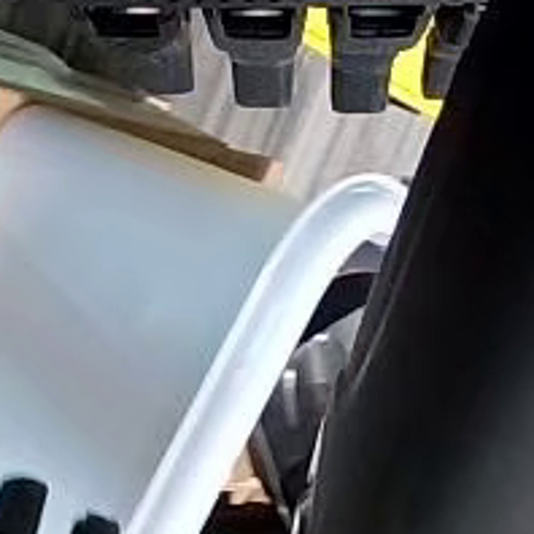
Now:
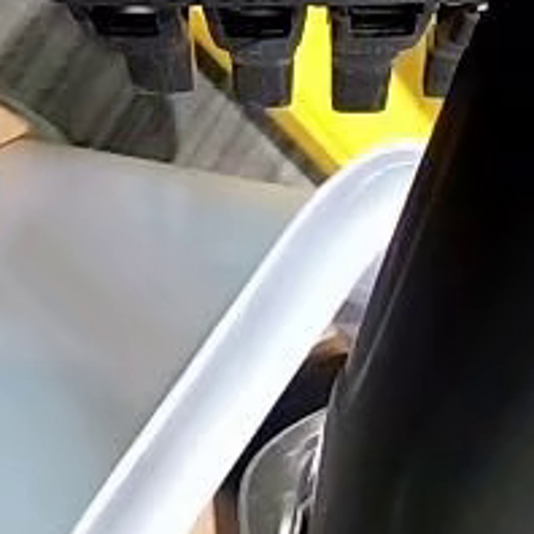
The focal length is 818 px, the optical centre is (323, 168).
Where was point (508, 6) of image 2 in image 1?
on the gripper
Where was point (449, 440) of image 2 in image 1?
on the gripper
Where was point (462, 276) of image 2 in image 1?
on the gripper
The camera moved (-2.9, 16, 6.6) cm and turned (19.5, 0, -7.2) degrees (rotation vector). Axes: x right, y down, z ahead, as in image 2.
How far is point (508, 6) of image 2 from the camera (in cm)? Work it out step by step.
Same point in image 1: it moves with the camera, so can't triangulate
Estimated depth ~ 7.2 cm
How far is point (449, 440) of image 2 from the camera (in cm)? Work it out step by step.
Same point in image 1: it moves with the camera, so can't triangulate
Estimated depth ~ 8.1 cm
